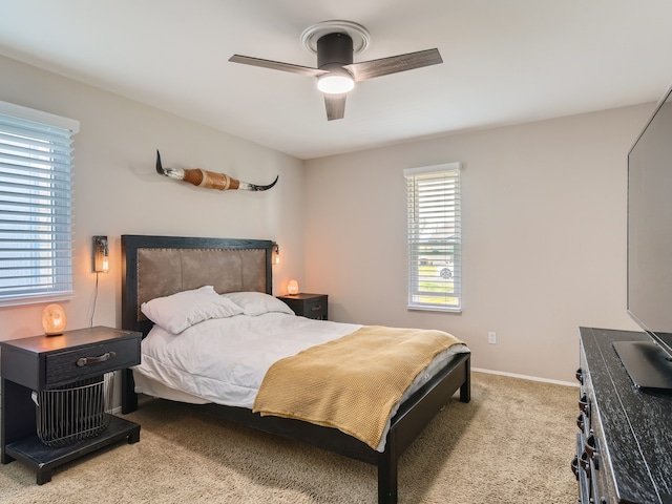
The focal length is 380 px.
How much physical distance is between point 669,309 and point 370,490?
1634mm

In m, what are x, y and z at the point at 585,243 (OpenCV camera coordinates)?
(2.31, -0.08, 3.55)

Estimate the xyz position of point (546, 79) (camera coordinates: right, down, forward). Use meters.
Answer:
(1.56, -1.28, 2.84)

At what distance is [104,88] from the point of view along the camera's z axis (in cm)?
299

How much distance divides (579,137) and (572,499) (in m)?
3.01

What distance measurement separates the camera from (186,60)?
8.32 feet

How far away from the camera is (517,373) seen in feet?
12.7

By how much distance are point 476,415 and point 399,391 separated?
1324 millimetres

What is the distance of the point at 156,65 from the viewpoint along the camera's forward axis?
8.57ft

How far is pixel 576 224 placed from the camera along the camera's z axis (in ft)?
11.7

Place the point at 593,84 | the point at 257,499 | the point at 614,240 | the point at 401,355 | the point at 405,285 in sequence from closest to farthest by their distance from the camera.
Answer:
the point at 257,499
the point at 401,355
the point at 593,84
the point at 614,240
the point at 405,285

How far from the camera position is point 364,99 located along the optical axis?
10.5 ft

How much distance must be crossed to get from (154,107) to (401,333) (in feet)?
9.47

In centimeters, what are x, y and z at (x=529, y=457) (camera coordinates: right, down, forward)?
(120, 127, 238)

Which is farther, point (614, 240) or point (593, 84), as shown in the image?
point (614, 240)

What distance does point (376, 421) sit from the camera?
6.16 ft

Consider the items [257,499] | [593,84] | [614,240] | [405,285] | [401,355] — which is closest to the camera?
[257,499]

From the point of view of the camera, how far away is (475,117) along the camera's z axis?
11.9 feet

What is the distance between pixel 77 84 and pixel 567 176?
4.20 metres

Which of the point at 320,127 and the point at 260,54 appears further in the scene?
the point at 320,127

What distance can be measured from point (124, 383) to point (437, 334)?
8.35 ft

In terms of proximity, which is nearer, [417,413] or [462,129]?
[417,413]

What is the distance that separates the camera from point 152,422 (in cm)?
294
